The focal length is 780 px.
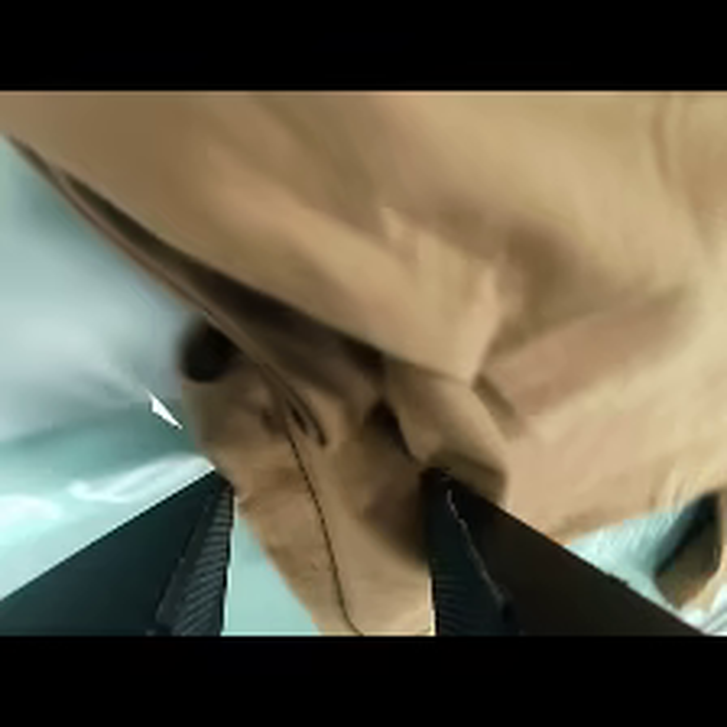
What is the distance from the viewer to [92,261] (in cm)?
13.2

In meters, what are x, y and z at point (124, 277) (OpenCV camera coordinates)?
(-0.037, -0.017, 0.136)

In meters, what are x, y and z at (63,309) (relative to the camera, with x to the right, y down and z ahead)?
(-0.047, -0.011, 0.134)

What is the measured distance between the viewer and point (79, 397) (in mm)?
143

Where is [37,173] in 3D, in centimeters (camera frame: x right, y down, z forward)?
(-4.6, -3.1, 11.9)

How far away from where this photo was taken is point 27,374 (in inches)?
5.35

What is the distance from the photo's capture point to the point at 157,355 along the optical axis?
14.6 centimetres

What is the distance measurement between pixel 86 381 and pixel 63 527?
33mm

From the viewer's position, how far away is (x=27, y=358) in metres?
0.134

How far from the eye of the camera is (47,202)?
12.3 cm

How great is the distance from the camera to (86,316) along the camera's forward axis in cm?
13.6

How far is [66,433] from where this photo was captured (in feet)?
0.478

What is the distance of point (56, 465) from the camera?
148 millimetres
